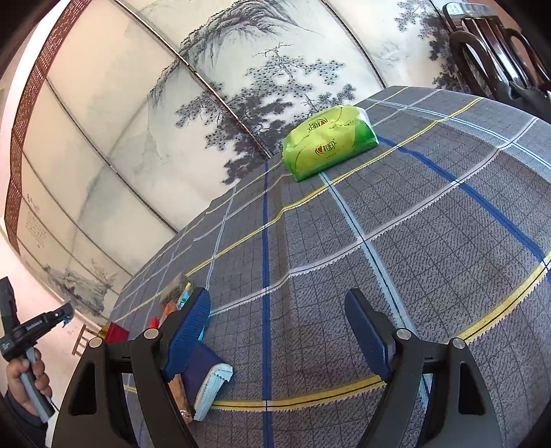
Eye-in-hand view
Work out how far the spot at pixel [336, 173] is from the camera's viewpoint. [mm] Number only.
262

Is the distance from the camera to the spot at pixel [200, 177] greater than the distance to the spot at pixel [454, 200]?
Yes.

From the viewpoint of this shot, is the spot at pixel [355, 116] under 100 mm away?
No.

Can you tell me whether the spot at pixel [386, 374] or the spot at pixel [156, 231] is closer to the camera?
spot at pixel [386, 374]

